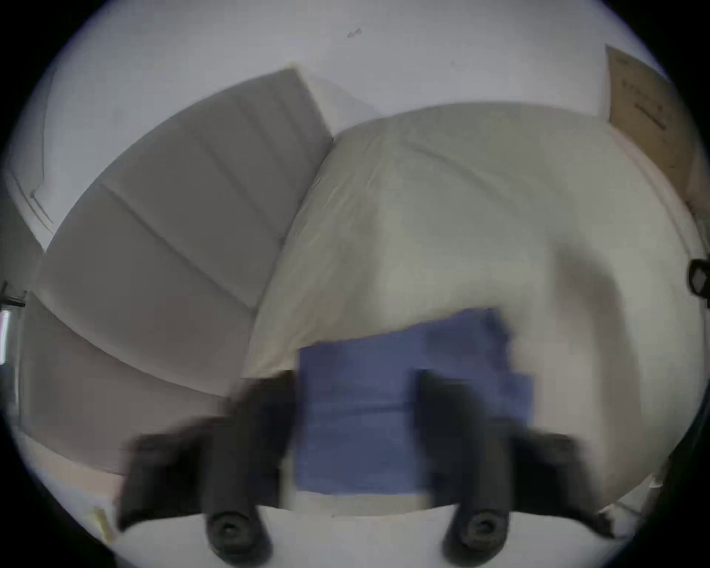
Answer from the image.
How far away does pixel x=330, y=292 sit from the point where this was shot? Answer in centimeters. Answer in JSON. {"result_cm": 34.1}
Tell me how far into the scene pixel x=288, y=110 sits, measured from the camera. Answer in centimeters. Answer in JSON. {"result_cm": 44.5}
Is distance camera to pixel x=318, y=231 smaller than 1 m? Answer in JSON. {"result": true}
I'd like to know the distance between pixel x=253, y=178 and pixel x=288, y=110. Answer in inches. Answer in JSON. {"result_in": 12.4}
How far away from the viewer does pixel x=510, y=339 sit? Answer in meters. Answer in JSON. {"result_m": 0.183}
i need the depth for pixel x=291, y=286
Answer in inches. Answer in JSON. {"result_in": 15.5}
